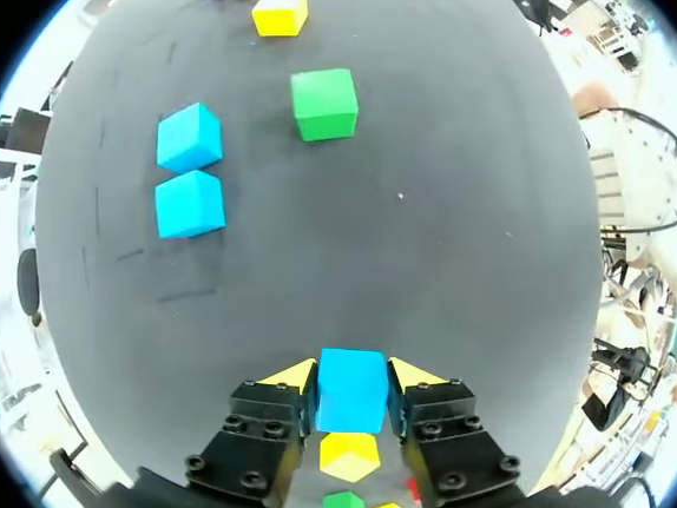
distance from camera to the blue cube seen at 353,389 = 8.8cm
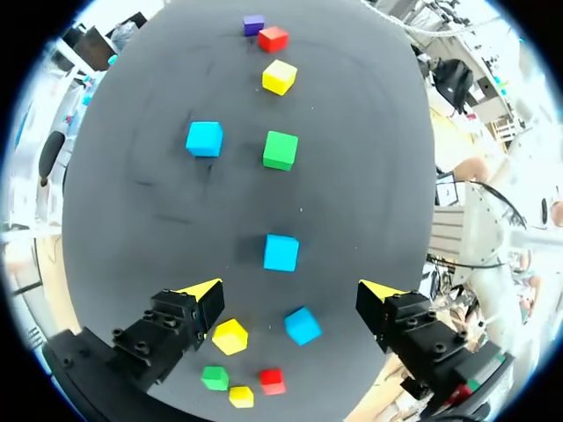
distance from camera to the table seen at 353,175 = 21.4cm
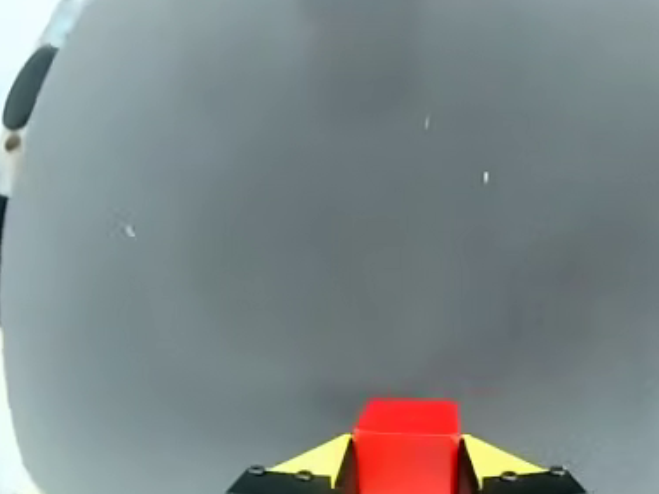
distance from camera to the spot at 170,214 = 18.4cm
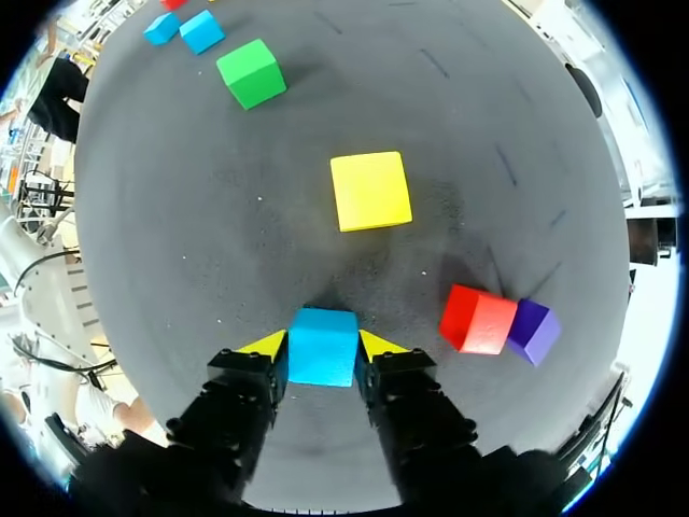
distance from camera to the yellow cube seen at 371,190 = 8.7cm
